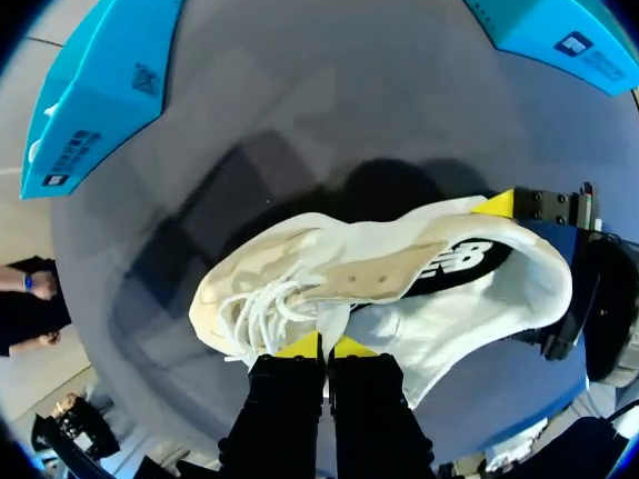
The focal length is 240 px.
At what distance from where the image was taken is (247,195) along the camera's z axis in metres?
0.210

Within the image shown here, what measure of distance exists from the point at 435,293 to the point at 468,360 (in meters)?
0.129

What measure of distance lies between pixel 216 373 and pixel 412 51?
440mm

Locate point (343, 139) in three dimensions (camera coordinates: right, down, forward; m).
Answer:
(0.021, -0.087, 0.190)

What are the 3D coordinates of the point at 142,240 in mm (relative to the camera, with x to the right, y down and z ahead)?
(-227, 1, 240)

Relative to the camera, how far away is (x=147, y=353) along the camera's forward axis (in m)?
0.277

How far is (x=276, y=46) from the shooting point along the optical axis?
0.602 ft

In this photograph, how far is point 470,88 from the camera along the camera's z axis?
0.528 feet

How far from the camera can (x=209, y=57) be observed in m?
0.195

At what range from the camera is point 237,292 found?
153 millimetres

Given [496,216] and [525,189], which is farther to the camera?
[525,189]

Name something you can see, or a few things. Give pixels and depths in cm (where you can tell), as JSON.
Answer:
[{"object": "beige insole", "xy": [390, 276], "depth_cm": 9.8}, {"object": "laces", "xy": [257, 316]}]

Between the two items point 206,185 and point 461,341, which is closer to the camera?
point 461,341

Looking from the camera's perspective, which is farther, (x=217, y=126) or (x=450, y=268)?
(x=217, y=126)

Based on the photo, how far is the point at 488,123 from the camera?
164 millimetres

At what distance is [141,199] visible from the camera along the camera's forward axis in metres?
0.232

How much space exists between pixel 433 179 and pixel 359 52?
0.473 feet
